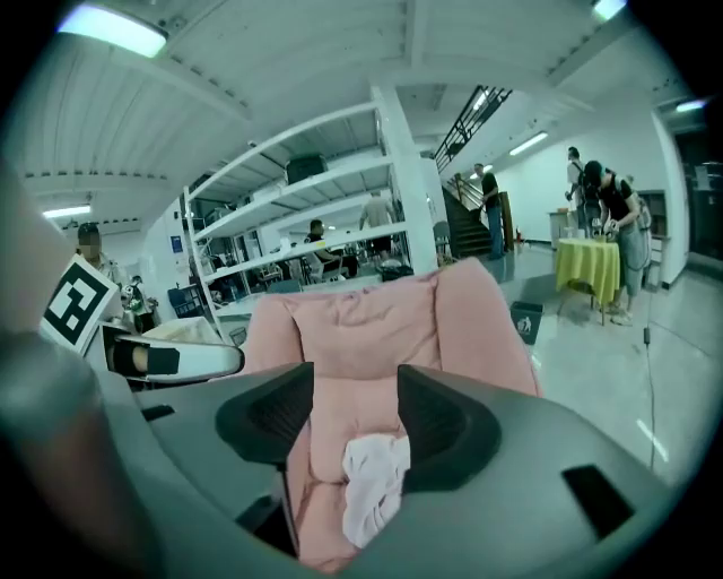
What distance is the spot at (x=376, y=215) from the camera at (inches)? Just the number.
103.7
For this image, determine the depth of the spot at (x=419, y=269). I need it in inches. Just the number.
53.1
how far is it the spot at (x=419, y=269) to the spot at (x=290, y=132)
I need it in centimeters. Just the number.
141.6
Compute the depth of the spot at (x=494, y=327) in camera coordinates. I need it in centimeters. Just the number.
26.2
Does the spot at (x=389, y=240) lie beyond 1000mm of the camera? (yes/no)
Yes
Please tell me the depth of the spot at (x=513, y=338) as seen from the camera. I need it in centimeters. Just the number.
23.6
